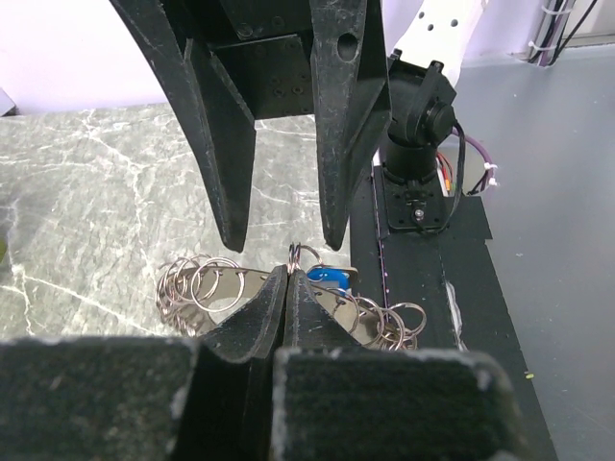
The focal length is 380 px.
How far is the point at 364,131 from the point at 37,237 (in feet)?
1.72

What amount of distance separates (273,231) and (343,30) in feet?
1.16

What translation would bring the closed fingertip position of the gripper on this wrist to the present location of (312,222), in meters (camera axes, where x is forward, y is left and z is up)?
(0.321, -0.014, 0.031)

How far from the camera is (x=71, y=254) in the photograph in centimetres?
48.6

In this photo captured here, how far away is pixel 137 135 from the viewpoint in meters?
0.64

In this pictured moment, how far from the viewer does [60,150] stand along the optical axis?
64.0 centimetres

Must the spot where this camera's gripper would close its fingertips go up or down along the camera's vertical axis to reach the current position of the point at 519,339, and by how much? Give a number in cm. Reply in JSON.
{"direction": "down", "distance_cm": 8.1}

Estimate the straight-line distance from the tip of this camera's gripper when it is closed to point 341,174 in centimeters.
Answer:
4.5

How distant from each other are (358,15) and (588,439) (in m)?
0.35

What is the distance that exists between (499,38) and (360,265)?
19.80 inches

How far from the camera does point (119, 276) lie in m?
0.45

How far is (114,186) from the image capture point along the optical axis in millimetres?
561

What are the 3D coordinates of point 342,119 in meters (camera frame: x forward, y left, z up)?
(0.138, -0.013, 0.042)

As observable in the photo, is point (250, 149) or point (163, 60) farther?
point (250, 149)

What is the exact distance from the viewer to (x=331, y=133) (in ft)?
0.46

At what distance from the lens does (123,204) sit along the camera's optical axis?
53.4 centimetres

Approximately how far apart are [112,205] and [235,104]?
1.433 ft

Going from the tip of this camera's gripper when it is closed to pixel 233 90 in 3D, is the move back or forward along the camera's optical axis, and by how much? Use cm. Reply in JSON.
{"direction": "forward", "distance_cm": 2.5}

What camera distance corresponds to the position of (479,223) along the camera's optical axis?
43.2 cm

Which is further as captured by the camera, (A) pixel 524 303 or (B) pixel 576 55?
(B) pixel 576 55

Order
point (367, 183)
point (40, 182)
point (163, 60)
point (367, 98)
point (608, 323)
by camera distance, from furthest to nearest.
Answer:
1. point (40, 182)
2. point (367, 183)
3. point (608, 323)
4. point (367, 98)
5. point (163, 60)

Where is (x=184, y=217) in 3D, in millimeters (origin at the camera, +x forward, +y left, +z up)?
(502, 162, 21)

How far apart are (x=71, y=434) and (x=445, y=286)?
0.40 m

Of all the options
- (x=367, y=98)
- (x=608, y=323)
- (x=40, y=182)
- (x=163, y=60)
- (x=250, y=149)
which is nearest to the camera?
(x=163, y=60)

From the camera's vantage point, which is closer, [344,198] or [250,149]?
[344,198]

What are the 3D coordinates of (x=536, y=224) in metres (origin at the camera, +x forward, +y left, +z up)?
(0.422, -0.261, 0.010)

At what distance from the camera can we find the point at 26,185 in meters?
0.59
